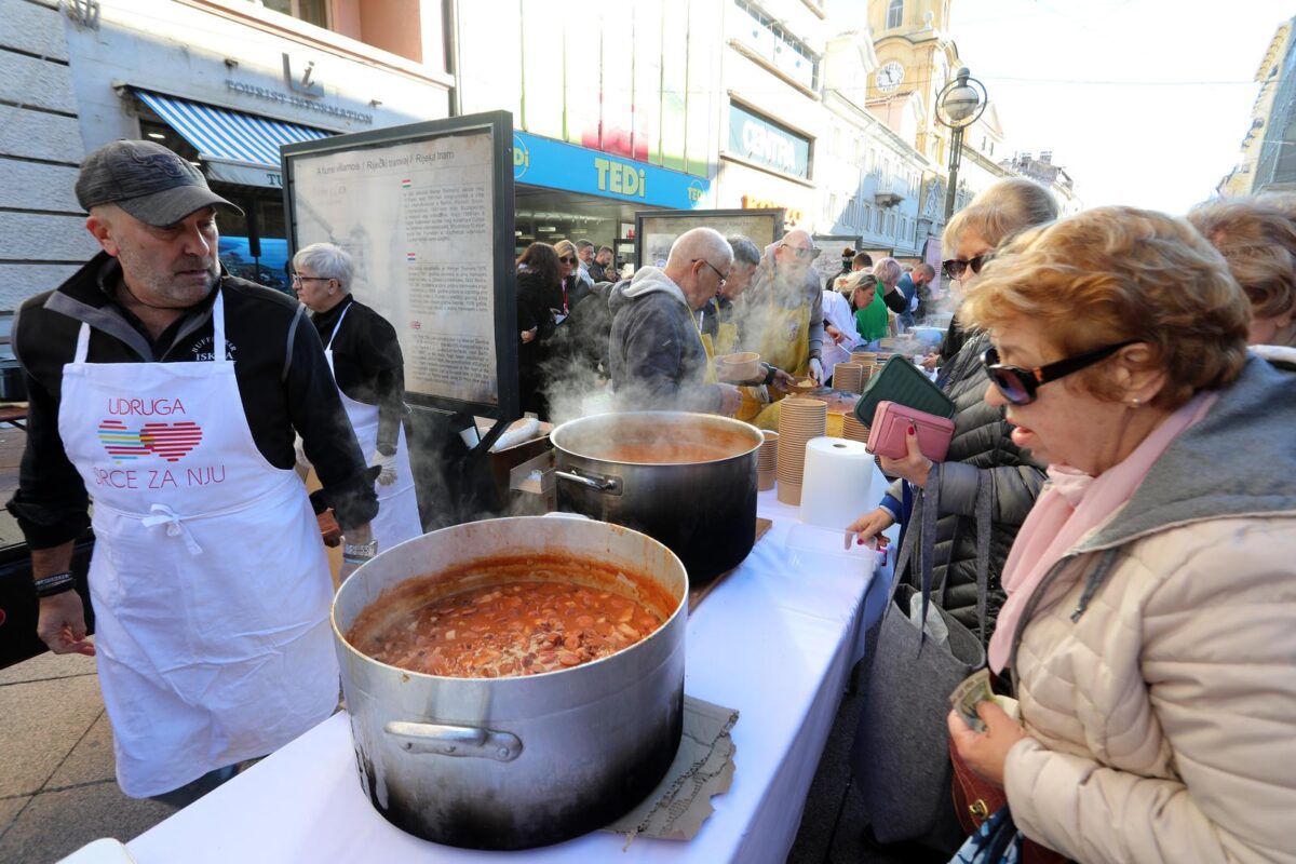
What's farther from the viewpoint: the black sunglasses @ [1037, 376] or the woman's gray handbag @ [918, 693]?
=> woman's gray handbag
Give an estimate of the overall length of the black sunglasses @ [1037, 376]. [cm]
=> 18.3
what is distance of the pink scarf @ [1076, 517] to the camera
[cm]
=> 87.6
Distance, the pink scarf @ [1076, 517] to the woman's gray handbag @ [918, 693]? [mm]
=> 569
